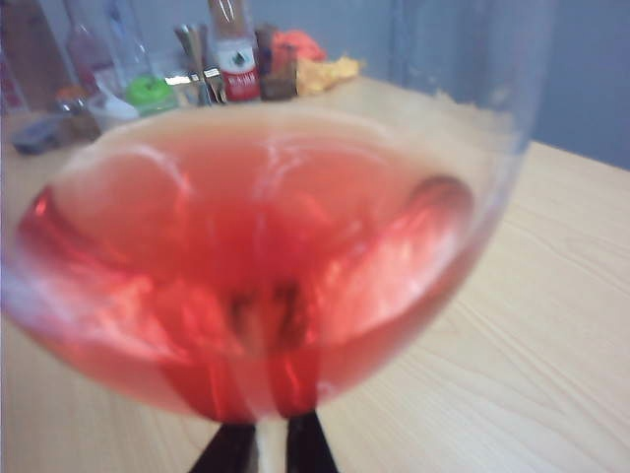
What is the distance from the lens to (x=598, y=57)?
0.702 metres

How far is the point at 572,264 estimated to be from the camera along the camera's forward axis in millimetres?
418

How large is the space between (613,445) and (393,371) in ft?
0.468

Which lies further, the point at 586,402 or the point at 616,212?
the point at 616,212

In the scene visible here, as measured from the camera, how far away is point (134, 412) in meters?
0.334

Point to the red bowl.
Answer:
[257,267]

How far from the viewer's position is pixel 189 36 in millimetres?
860

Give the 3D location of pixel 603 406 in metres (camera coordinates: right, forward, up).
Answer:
(0.185, 0.293, -0.112)

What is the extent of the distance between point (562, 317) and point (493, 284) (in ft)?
0.207

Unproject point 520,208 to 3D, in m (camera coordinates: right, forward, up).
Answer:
(0.227, 0.511, 0.030)

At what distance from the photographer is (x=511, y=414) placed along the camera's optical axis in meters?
0.297

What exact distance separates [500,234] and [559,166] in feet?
0.621

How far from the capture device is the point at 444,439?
0.289 m

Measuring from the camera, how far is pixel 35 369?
38.4 centimetres

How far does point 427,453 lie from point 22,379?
331 millimetres

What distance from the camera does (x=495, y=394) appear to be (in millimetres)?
311

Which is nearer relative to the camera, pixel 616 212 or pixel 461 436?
pixel 461 436
